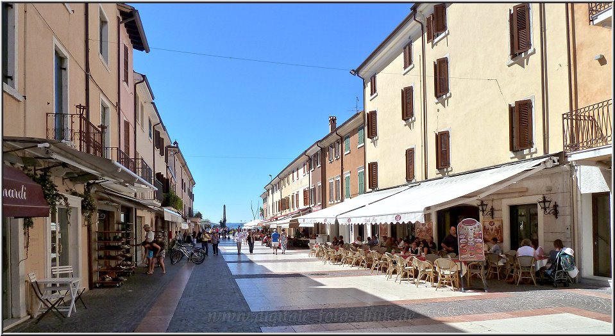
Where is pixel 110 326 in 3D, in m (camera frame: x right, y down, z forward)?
(-3.33, 2.68, 8.58)

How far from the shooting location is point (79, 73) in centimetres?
1295

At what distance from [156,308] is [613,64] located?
1004cm

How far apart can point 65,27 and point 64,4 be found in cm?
54

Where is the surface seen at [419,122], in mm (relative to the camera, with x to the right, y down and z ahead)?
(4659, -1901, 21172)

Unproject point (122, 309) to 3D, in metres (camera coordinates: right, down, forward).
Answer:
(-3.78, 2.89, 10.34)

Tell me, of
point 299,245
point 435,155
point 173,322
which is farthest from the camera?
point 299,245

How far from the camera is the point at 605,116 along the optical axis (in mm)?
11688

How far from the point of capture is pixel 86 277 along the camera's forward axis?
13.1 metres

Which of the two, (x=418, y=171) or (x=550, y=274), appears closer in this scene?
(x=550, y=274)

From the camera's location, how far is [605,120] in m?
11.6

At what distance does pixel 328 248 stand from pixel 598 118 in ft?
44.6

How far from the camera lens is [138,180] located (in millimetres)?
11125

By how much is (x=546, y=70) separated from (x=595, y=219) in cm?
412

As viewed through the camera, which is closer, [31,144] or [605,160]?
[31,144]

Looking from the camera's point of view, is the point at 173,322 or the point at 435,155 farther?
the point at 435,155

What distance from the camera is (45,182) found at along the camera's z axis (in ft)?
30.2

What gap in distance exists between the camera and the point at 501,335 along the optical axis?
23.4 ft

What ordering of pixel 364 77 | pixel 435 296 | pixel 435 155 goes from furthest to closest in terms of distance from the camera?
pixel 364 77 → pixel 435 155 → pixel 435 296

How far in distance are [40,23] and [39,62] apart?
798mm

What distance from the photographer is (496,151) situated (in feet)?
51.4

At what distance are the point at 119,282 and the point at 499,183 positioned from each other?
1066 centimetres

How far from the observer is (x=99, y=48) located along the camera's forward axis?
15.5 meters
